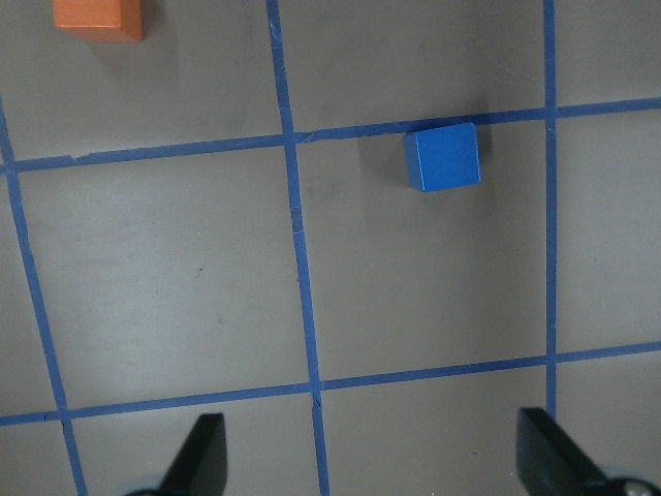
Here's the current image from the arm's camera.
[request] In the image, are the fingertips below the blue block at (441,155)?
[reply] yes
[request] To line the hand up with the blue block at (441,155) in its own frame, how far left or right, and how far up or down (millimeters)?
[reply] right by 73 mm, then up by 109 mm
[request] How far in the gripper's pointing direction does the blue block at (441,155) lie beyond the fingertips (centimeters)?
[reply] 23.9 cm
